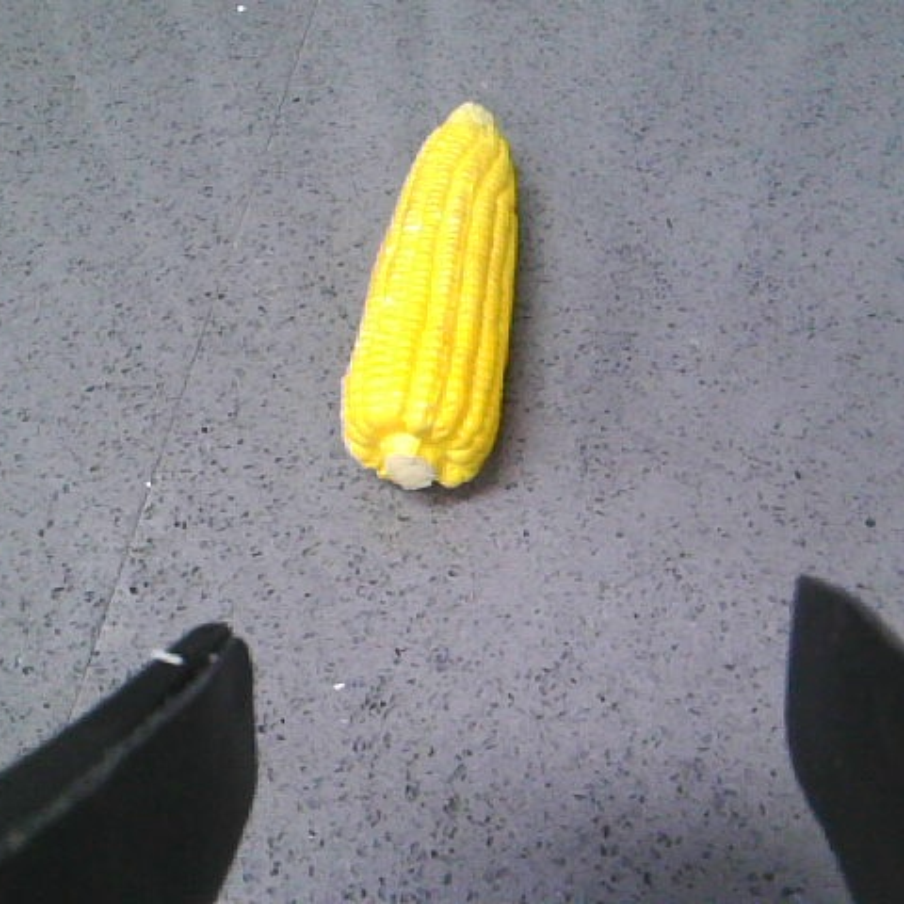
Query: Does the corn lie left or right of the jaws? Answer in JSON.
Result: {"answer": "left"}
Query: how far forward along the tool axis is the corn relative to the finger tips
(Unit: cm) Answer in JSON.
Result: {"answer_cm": 17.5}
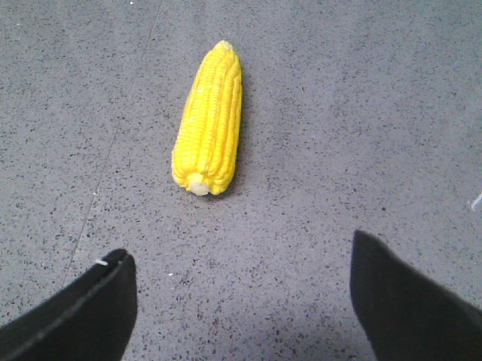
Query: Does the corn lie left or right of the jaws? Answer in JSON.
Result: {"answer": "left"}
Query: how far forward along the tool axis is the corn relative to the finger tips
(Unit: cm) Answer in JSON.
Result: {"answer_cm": 17.3}
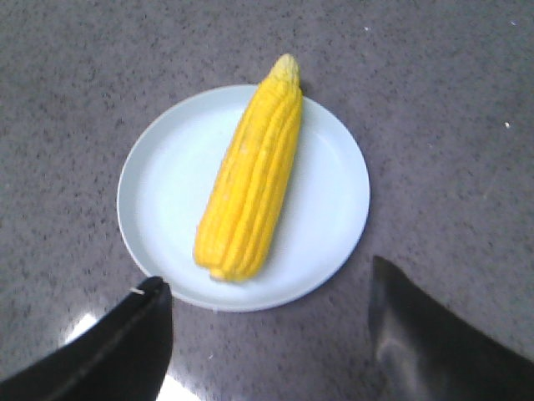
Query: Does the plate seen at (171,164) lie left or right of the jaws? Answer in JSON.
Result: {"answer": "left"}
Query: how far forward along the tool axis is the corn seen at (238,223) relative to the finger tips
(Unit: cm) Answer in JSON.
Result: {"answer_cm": 14.2}
